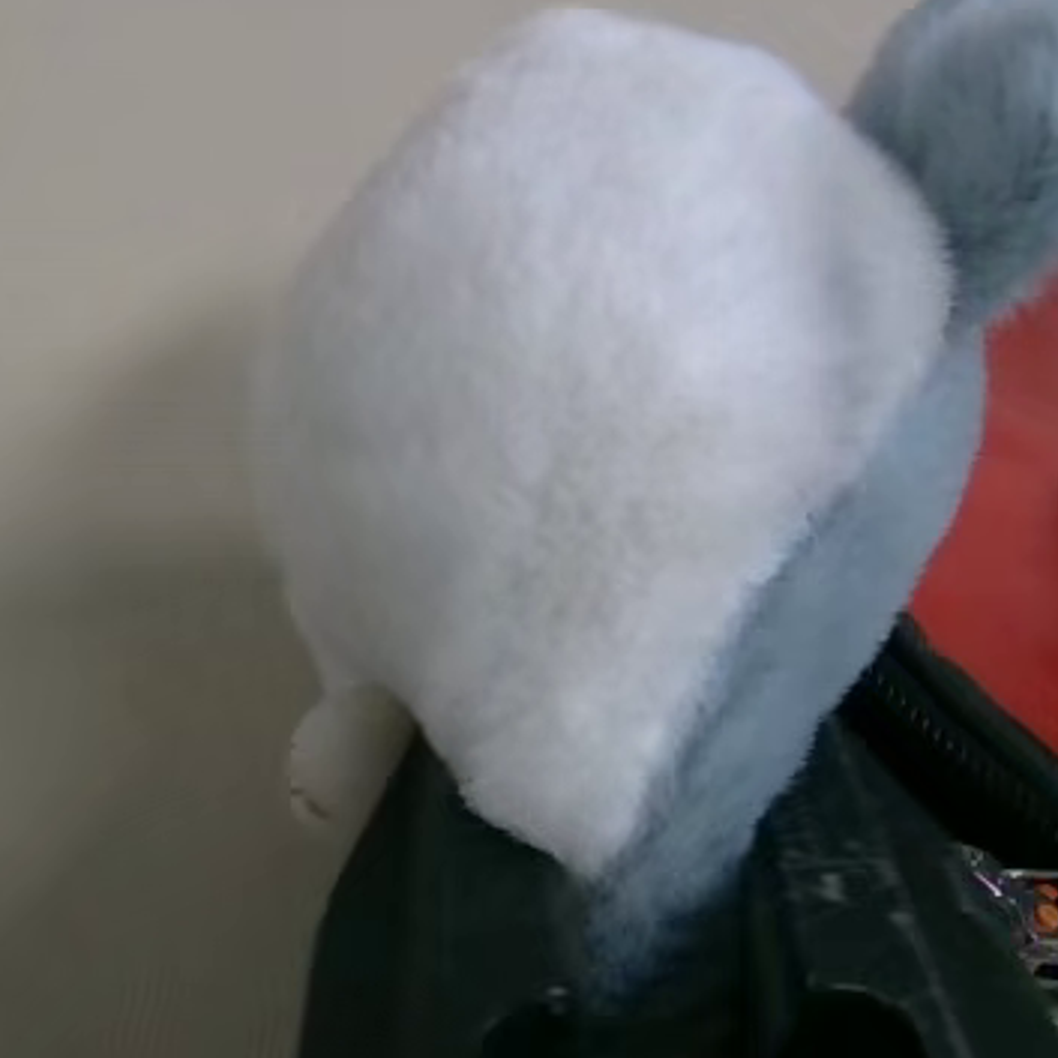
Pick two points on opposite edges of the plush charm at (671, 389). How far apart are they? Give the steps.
Physical size ≈ 4.2 cm
Edge pixels: (354, 199), (933, 546)
Apparent size = √((933 − 354)² + (546 − 199)²) = 675 px
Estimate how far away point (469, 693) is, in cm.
6.7
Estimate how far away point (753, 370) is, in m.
0.06
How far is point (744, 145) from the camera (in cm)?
7.0
